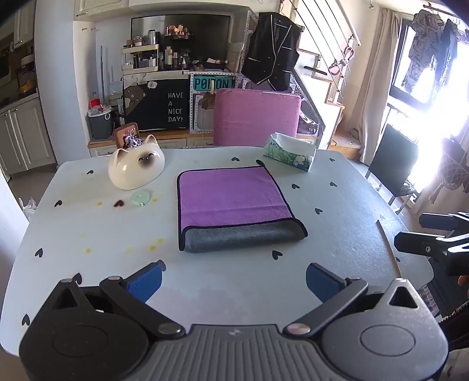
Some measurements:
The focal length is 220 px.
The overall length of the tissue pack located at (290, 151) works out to 17.4 cm.
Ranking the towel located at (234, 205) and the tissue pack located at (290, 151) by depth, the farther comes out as the tissue pack.
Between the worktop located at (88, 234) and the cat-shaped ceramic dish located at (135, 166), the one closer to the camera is the worktop.
